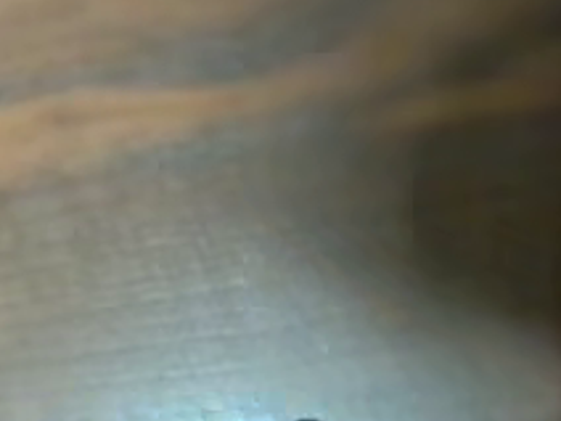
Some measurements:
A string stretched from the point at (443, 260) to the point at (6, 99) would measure 9.0 cm.
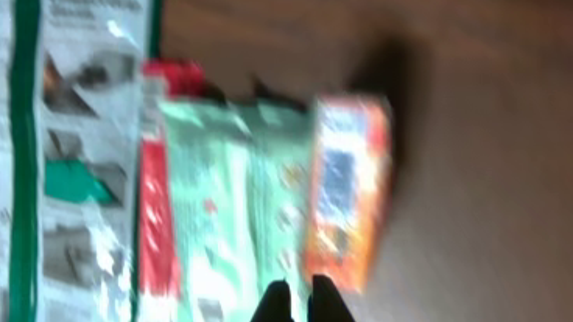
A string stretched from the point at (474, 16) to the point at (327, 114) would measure 8.4 cm.
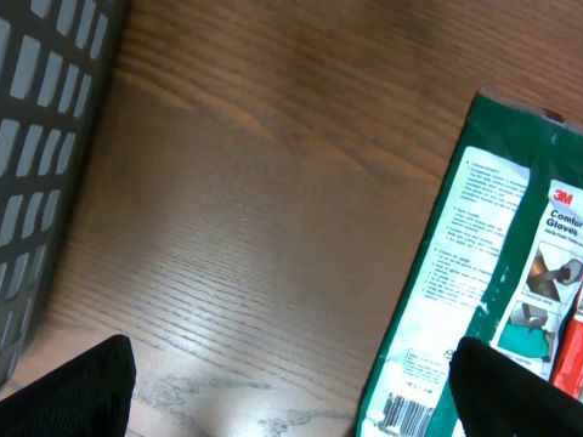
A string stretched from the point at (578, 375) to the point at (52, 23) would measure 41.4 cm.
